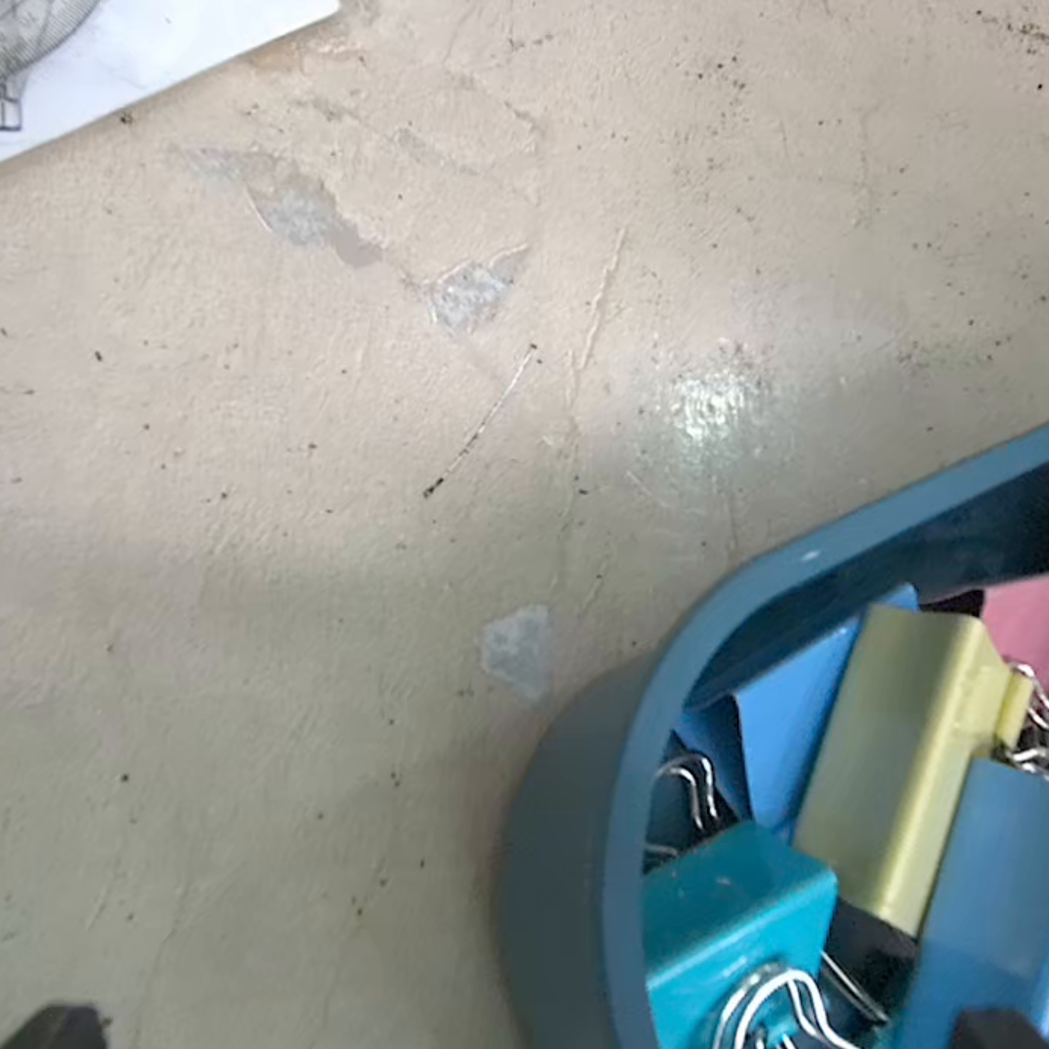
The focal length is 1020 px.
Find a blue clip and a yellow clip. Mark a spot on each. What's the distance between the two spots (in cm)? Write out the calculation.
Blue clip: pixel (1043, 851), depth ≈ 16.3 cm
Yellow clip: pixel (933, 700), depth ≈ 17.2 cm
Offset across the image ≈ 2.5 cm
Depth offset = 17.2 − 16.3 = 0.9 cm
Straight-line distance = √(offset across the image² + depth offset²) = √(2.5² + 0.9²) = 2.7 cm
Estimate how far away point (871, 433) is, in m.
0.236
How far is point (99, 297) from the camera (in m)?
0.171
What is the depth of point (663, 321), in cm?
21.9
